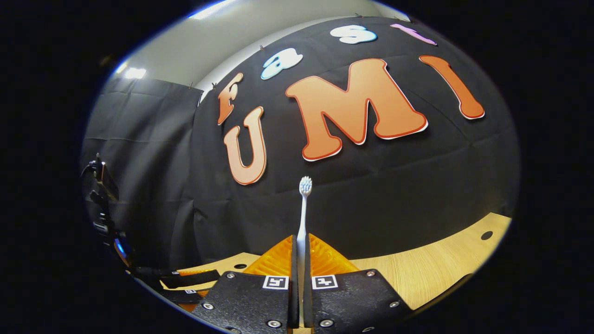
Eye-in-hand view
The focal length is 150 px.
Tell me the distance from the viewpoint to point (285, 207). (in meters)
0.481 meters
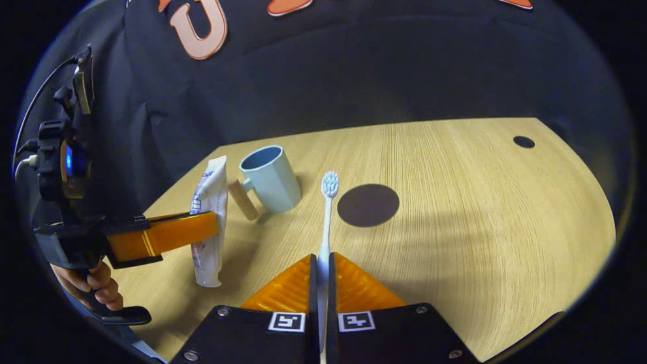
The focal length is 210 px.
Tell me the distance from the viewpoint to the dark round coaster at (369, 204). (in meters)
0.308 meters
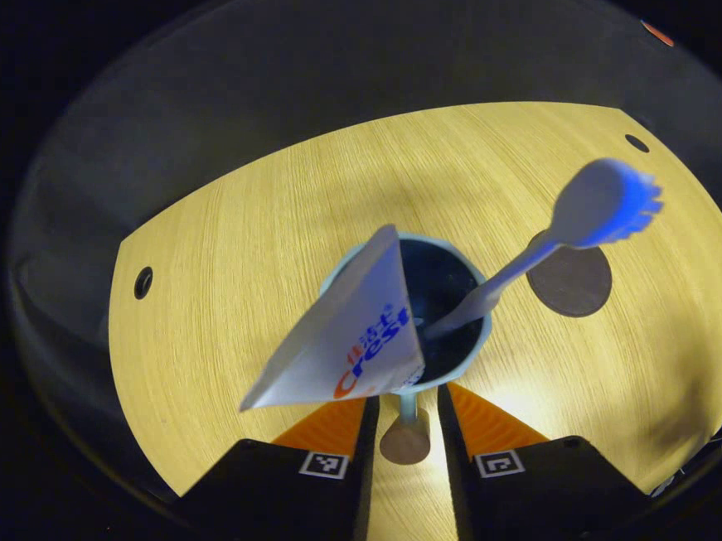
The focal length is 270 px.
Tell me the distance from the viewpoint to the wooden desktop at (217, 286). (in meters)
0.360 meters
